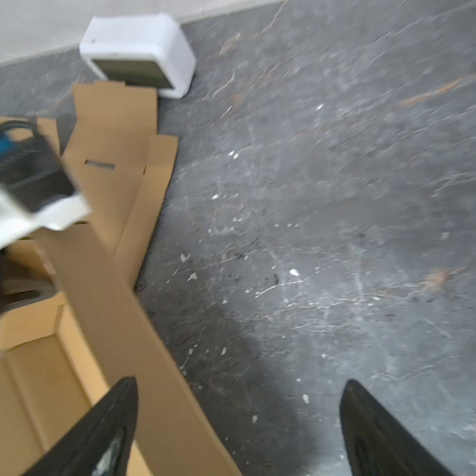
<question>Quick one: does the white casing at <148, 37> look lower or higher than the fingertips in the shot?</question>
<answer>In the shot, the white casing at <148, 37> appears higher than the fingertips.</answer>
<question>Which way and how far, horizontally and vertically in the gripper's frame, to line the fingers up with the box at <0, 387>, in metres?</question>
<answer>Move 0.215 m left and 0.135 m down.</answer>
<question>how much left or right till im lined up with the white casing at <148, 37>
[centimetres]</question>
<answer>About 9.6 cm left, I think.</answer>
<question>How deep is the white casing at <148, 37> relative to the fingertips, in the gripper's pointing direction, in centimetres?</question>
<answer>The white casing at <148, 37>: 30.1 cm.</answer>
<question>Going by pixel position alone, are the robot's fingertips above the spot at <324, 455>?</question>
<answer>Yes.</answer>
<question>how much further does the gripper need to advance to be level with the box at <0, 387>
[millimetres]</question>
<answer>Estimated 100 mm.</answer>
